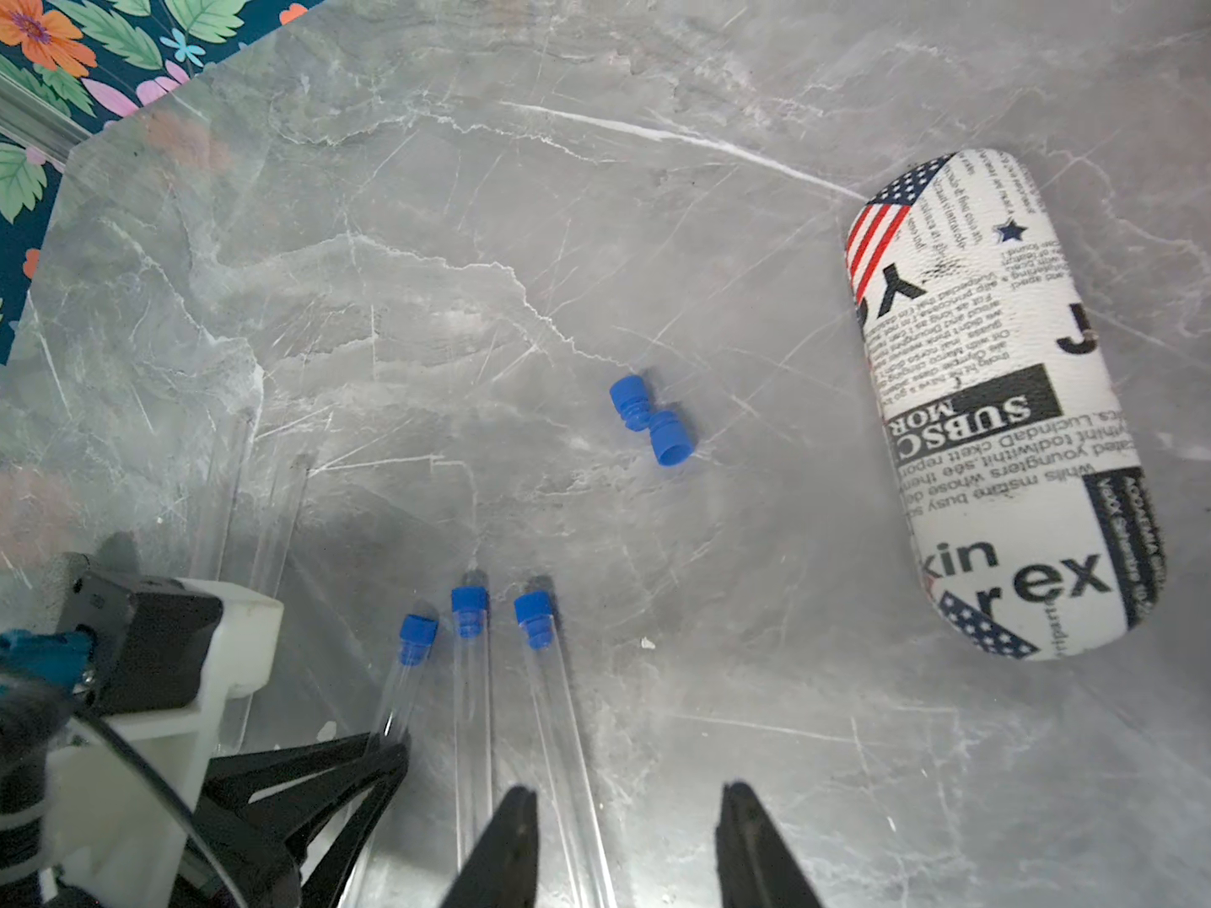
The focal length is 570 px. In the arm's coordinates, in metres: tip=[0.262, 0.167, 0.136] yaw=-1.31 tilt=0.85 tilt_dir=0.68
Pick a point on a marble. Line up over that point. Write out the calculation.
Marble: at (827, 788)
Going straight down, the gripper lands at: (759, 745)
Gap right in the picture ~ 0.022 m
Gap up in the picture ~ -0.012 m
Picture right, in the arm's axes = (cos(yaw), sin(yaw)) = (cos(-1.31), sin(-1.31)) = (0.258, -0.966)
Picture up, in the arm's axes = (-sin(yaw), cos(yaw)) = (0.966, 0.258)
Move = gap right * picture right + gap up * picture up = 0.022 * (0.258, -0.966) + (-0.012) * (0.966, 0.258) = (-0.006, -0.024) m
Target = tip + move = (0.262, 0.167) + (-0.006, -0.024) = (0.256, 0.143) m
Length of the move = sqrt((-0.006)**2 + (-0.024)**2) = 0.025 m
Lined up before the move (within 0.02 m)? 0.025 >= 0.02, so no
